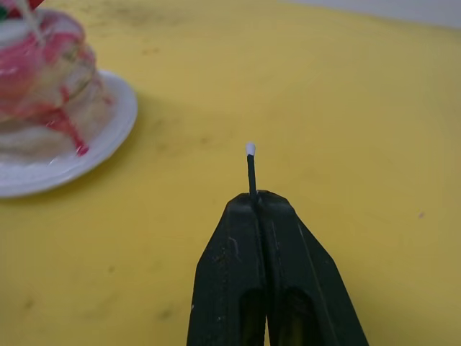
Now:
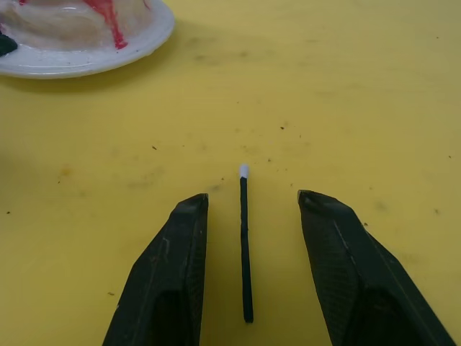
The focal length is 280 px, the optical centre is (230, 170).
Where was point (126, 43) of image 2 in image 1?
[87, 148]
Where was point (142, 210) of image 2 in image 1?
[96, 344]
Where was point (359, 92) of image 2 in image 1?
[317, 179]
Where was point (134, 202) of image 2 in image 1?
[90, 335]
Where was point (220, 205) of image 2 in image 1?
[168, 334]
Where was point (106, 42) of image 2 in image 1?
[68, 151]
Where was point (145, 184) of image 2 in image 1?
[102, 312]
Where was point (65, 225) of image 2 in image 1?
out of view
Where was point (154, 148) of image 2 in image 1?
[112, 268]
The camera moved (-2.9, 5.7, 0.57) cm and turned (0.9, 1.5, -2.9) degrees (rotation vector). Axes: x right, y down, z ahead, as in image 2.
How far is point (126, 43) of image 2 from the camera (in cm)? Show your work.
Match in image 1: (87, 148)
Lens distortion: small
Without the rotation = (87, 148) rotated by (-0.9, -1.5, 2.9) degrees = (79, 145)
Disparity in y = 145 − 43 = 102 px
Pixels from centre = 145 − 170 = -25 px
Depth = (focal length × move down − pixels from centre × move ahead) ÷ disparity = (280 × 5.7 − (-25) × 0.57) ÷ 102 = (1596 − (-14.25)) ÷ 102 = 1610.25 ÷ 102 = 15.8 cm
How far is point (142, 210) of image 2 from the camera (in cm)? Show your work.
Match in image 1: (96, 344)
Lens distortion: small
Without the rotation = (96, 344) rotated by (-0.9, -1.5, 2.9) degrees = (76, 345)
Disparity in y = 345 − 210 = 135 px
Pixels from centre = 345 − 170 = 175 px
Depth = (focal length × move down − pixels from centre × move ahead) ÷ disparity = (280 × 5.7 − 175 × 0.57) ÷ 135 = (1596 − 99.75) ÷ 135 = 1496.25 ÷ 135 = 11.1 cm
